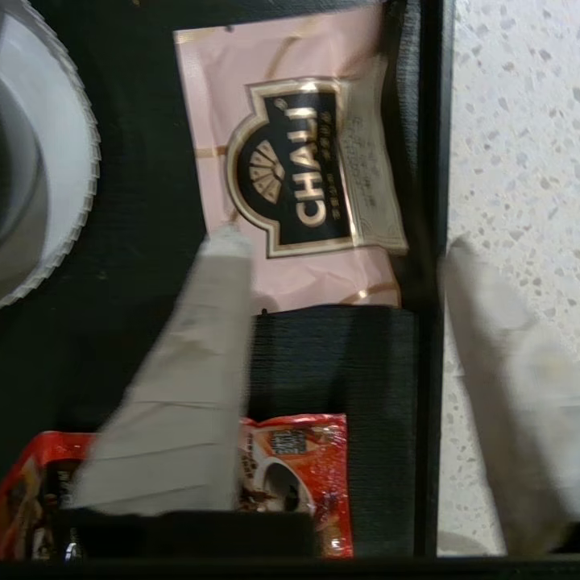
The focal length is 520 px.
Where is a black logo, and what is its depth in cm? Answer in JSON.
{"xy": [286, 184], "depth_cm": 16.1}
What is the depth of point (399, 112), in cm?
14.7
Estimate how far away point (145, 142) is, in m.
0.164
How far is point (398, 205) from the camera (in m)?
0.154
